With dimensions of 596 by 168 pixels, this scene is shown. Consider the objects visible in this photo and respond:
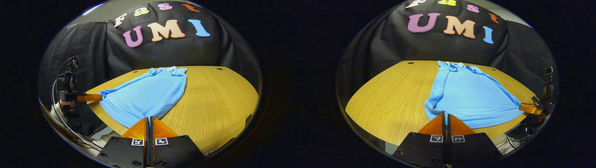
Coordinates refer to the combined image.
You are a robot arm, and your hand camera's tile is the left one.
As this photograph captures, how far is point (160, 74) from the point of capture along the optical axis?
0.491m

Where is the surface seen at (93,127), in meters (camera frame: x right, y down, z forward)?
(-0.798, 0.673, 0.693)

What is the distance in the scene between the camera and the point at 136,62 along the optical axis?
889mm

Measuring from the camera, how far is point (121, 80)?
1.843 feet

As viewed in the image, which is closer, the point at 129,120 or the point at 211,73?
the point at 129,120

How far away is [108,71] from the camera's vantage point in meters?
1.002

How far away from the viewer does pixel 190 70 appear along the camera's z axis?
46.3cm

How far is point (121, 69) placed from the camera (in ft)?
3.300

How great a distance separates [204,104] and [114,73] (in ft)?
3.775

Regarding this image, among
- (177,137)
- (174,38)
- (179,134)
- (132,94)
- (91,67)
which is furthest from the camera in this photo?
(91,67)

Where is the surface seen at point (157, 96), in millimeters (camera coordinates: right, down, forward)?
(26, 36, 232)

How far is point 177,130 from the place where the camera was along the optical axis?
4.08 inches

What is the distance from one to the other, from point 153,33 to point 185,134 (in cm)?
91.3

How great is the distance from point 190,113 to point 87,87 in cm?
104.0

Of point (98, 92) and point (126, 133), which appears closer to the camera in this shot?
point (126, 133)

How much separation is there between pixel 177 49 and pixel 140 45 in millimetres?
410

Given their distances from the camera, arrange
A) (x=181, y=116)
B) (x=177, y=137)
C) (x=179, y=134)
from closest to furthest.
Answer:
(x=177, y=137)
(x=179, y=134)
(x=181, y=116)

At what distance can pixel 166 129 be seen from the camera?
0.293ft

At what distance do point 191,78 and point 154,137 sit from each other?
1.129 ft

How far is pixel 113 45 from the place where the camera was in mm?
851

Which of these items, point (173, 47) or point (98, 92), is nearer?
point (98, 92)

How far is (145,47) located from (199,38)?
605 millimetres

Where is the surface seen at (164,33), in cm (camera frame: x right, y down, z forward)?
(16.2, -61.8, 58.2)
